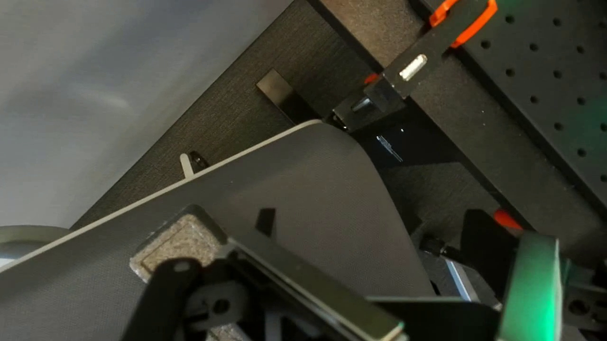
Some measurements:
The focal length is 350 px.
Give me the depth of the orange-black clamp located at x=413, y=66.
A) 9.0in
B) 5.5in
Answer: A)
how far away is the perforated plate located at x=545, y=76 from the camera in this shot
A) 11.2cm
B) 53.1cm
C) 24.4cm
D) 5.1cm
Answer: C)
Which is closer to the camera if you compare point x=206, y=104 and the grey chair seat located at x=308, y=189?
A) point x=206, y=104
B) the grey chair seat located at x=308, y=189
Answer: B)
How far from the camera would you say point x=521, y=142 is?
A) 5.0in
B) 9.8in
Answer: B)
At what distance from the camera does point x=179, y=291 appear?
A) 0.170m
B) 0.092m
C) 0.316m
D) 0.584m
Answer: B)
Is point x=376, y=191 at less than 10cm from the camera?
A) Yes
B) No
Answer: B)
